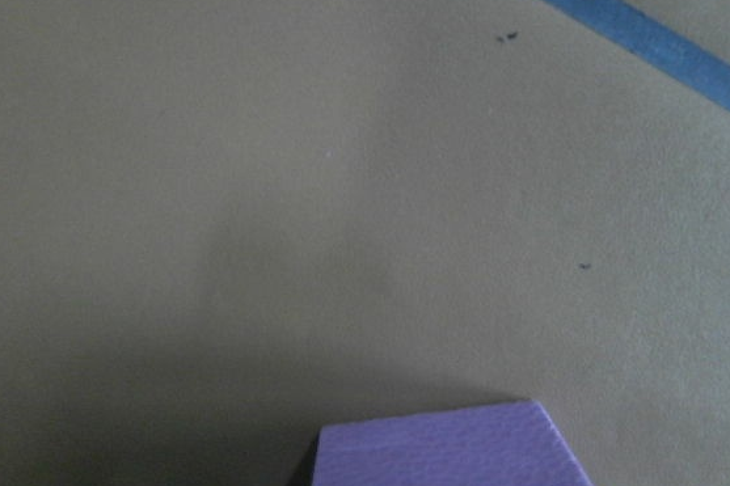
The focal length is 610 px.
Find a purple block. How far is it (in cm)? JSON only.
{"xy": [492, 465], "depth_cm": 13.4}
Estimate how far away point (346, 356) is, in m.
0.166
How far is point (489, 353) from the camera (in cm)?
16.7
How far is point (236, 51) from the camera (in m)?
0.157
